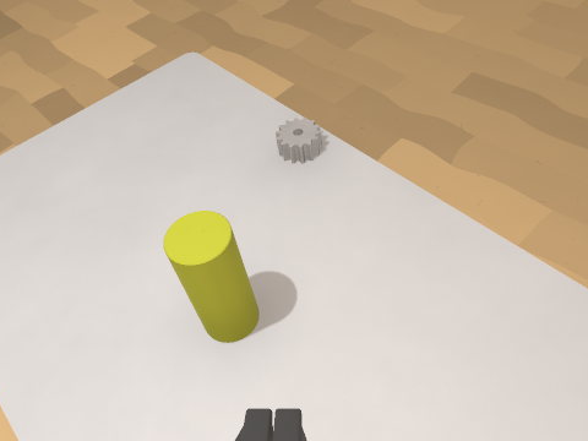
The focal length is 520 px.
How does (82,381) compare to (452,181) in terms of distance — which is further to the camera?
(452,181)

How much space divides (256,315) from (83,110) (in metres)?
0.27

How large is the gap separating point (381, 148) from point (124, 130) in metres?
0.21

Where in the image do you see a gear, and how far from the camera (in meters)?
[299, 140], 0.363 meters

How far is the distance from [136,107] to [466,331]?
318 millimetres

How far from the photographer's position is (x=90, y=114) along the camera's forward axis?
0.44 metres

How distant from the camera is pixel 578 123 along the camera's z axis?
0.37 m

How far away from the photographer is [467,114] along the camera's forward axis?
38.6 cm

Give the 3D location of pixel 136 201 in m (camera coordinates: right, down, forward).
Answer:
(-0.110, -0.013, 0.366)

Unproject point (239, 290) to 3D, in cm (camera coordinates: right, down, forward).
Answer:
(-2.7, 3.5, 25.8)

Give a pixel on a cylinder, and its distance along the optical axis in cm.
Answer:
(212,275), 23.7 cm

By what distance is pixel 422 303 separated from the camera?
287mm

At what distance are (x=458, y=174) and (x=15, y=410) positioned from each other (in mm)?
298

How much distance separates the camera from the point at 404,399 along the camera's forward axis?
0.25 metres

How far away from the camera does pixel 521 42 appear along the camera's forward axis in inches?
17.21

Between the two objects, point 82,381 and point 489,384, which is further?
point 82,381

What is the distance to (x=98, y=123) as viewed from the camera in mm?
431

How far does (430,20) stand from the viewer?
0.48 m
